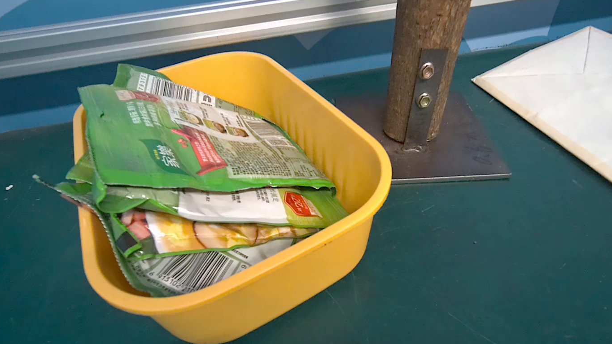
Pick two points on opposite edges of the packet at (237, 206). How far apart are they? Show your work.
True size ≈ 13.2 cm
Endpoints: (102, 203), (344, 209)
Apparent size = √((344 − 102)² + (209 − 203)²) = 242 px
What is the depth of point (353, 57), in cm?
38.1
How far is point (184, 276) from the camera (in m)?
0.139
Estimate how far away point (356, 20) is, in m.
0.338
